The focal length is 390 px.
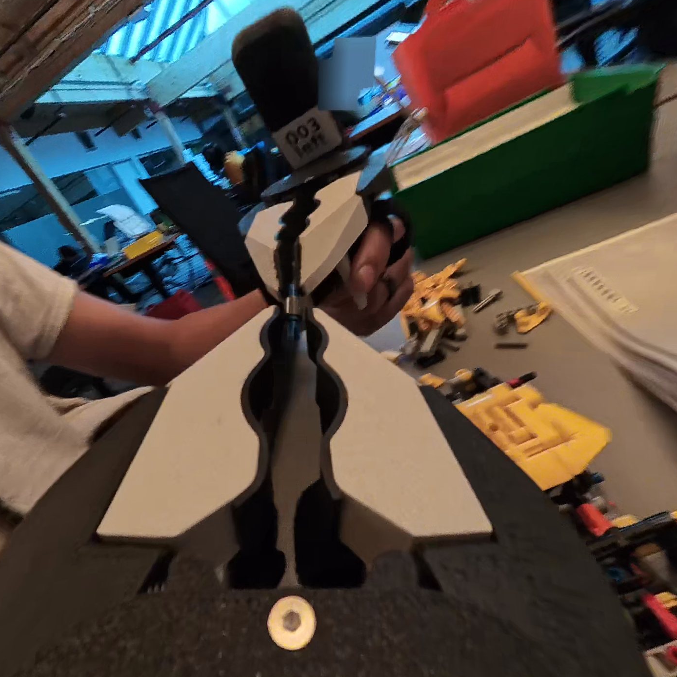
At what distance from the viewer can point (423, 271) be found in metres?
0.527

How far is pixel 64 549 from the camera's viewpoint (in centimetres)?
5.6

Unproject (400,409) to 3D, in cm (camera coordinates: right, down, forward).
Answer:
(1.3, 1.6, 9.0)

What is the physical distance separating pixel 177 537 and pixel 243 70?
0.837ft

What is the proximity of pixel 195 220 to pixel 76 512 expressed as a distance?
49.69 inches

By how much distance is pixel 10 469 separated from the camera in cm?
31.8

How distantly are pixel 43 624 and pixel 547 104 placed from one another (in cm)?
76.8

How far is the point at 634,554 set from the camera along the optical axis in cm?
15.8

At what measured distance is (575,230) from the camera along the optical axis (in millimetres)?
454

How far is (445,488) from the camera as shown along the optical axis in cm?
7.2

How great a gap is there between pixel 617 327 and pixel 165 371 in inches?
16.56

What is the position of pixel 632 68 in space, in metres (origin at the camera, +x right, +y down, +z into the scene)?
(0.323, -0.302, 0.491)

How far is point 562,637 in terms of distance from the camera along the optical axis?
5.4 centimetres

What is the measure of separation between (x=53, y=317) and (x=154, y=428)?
39.5cm

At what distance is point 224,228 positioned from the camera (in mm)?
1293

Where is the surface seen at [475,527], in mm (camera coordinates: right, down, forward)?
(22, 31, 66)

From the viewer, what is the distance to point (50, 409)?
0.379 m
